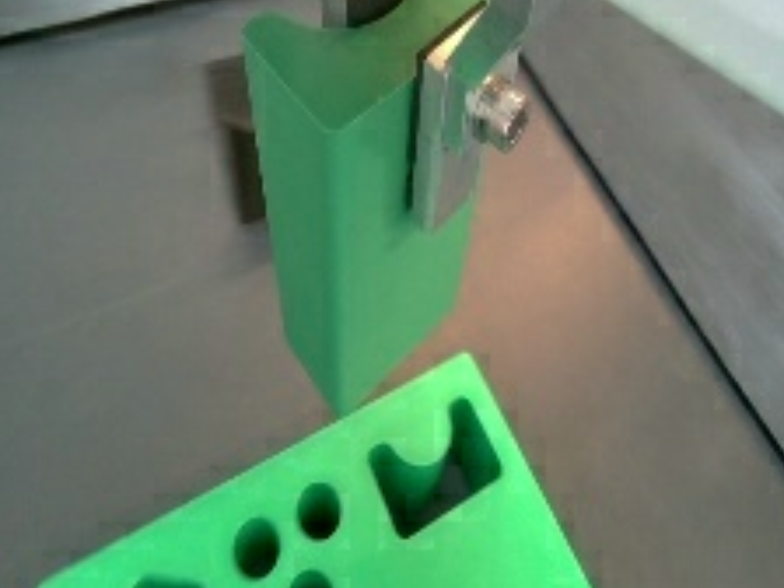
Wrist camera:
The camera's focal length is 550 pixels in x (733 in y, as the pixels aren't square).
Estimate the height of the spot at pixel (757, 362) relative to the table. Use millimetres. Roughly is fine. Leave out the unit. 17
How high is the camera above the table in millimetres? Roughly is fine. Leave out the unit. 313
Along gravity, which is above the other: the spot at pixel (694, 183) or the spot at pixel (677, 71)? spot at pixel (677, 71)
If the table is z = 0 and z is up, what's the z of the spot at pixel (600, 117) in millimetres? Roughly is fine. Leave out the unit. 22
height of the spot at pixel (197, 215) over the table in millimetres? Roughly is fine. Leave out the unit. 0
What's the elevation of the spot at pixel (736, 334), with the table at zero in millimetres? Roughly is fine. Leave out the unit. 17
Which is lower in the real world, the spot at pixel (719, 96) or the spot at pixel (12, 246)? spot at pixel (12, 246)
